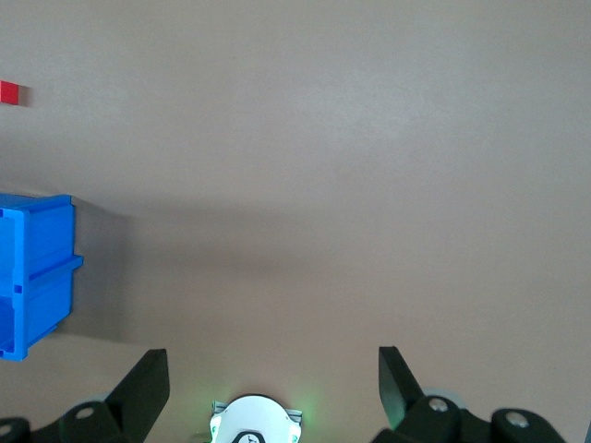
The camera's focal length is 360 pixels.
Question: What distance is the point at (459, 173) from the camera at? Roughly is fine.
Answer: 632 mm

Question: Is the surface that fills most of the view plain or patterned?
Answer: Plain, with a slight sheen

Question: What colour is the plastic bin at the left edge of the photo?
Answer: Bright blue

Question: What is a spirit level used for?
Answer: It is used to check whether a surface is perfectly horizontal or vertical.

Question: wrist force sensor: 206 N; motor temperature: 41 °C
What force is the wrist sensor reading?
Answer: The wrist force sensor reads 206 N.

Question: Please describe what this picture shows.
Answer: A robot's wrist camera looks down on a plain greyish-beige surface, with part of a blue bin and a small red block at the left and dark gripper fingers along the bottom edge.

